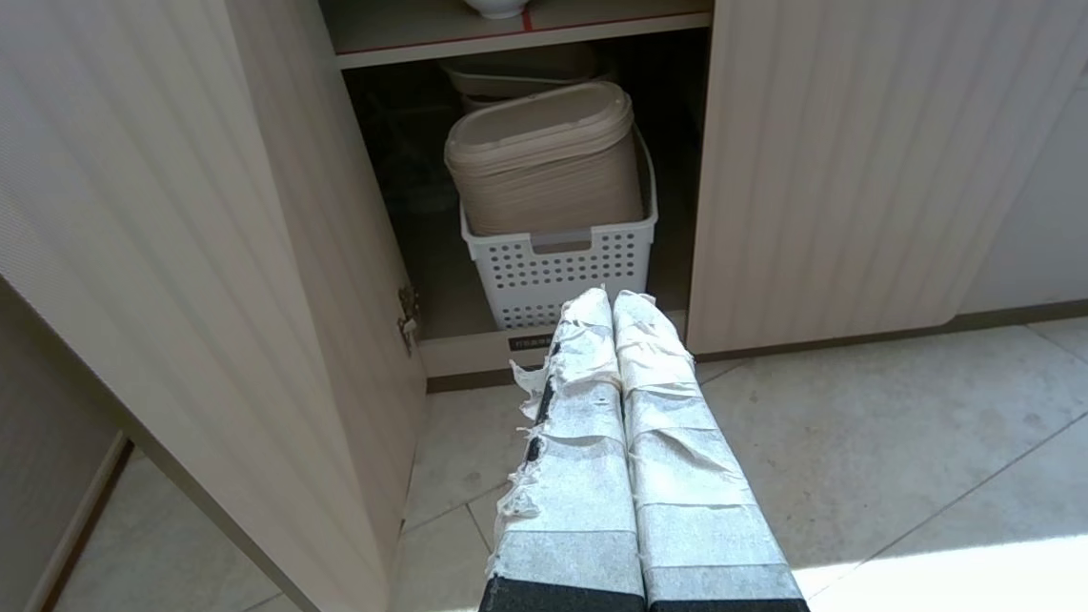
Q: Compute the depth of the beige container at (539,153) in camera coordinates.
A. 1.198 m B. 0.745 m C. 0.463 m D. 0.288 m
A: B
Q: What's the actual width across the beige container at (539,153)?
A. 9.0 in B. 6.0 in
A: A
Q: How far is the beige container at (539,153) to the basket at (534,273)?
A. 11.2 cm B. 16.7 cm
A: B
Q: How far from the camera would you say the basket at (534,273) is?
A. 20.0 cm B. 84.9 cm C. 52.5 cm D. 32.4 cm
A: B
